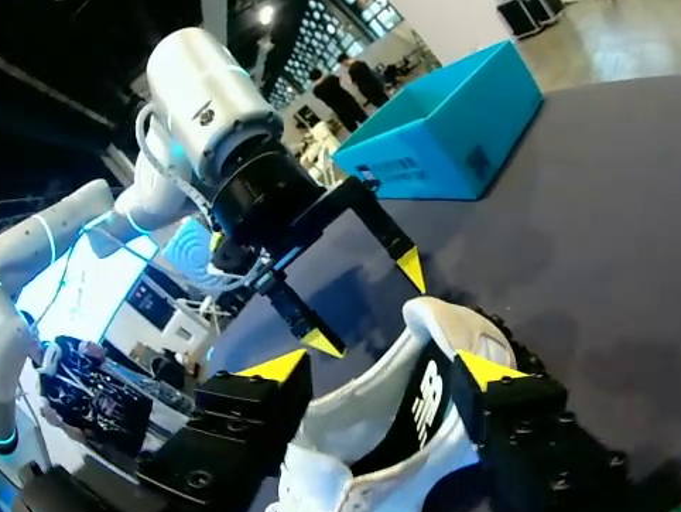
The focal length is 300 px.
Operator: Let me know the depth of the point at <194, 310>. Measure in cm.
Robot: 391.5 centimetres
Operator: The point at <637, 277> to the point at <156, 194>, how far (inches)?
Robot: 19.2 inches
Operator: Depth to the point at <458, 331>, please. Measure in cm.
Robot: 14.9 centimetres
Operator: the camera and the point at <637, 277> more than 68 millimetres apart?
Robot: Yes
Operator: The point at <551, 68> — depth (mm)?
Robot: 2076 millimetres
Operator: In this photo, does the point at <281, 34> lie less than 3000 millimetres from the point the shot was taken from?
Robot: No
